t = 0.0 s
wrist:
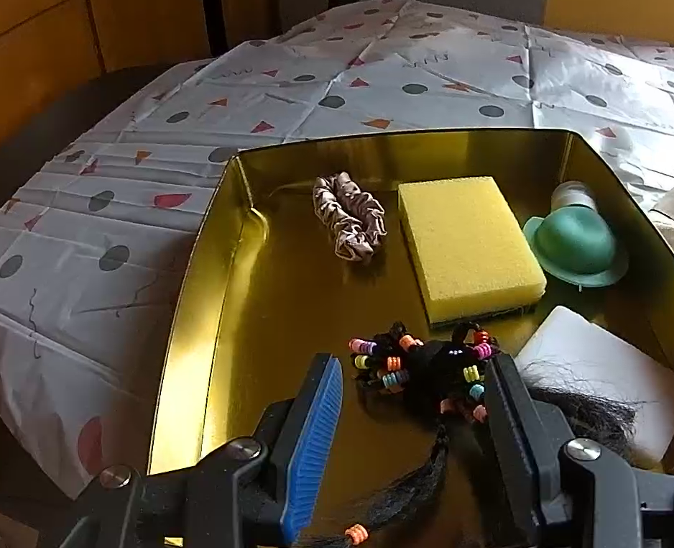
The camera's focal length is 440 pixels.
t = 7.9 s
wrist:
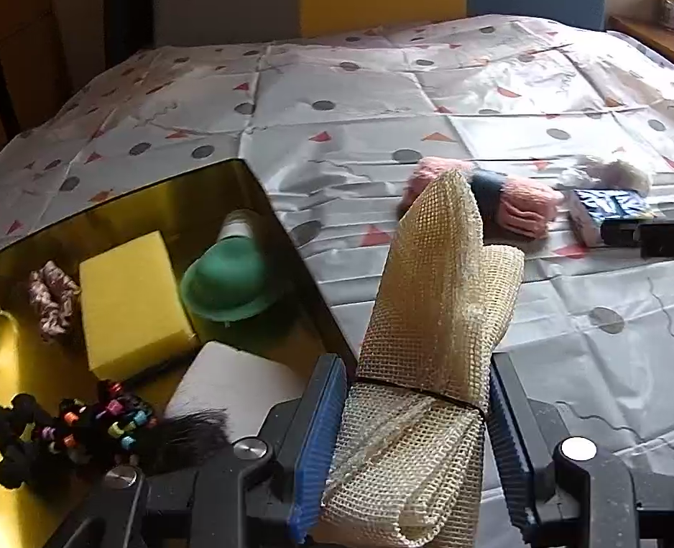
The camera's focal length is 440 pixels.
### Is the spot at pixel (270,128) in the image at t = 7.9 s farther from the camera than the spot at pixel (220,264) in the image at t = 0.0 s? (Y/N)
Y.

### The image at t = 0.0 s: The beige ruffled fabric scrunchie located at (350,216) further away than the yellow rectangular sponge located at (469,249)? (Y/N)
Y.

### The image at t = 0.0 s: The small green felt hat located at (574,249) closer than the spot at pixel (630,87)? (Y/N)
Y.

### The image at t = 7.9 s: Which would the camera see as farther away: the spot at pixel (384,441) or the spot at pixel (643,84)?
The spot at pixel (643,84).

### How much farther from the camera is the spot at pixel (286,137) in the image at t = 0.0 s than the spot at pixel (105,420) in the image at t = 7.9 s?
23 centimeters.

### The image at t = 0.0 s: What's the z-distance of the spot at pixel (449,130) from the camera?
31 centimeters.

